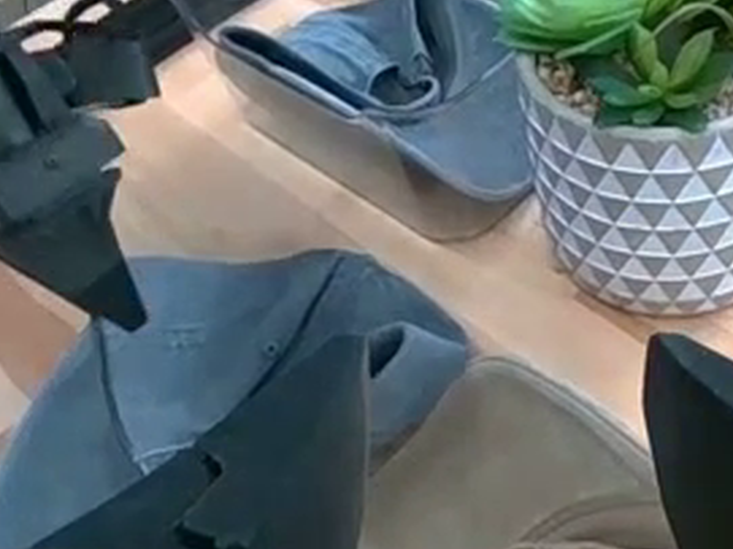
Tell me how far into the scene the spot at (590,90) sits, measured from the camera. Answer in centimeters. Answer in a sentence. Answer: It's about 36.0 cm away.
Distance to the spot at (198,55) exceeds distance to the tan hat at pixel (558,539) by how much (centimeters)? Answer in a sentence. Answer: My estimate is 36.1 cm.
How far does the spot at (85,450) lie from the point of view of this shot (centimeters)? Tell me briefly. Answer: Depth: 42.9 cm.
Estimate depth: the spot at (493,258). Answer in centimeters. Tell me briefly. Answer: 47.9 cm.
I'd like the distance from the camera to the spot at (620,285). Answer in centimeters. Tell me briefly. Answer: Roughly 41.4 cm.
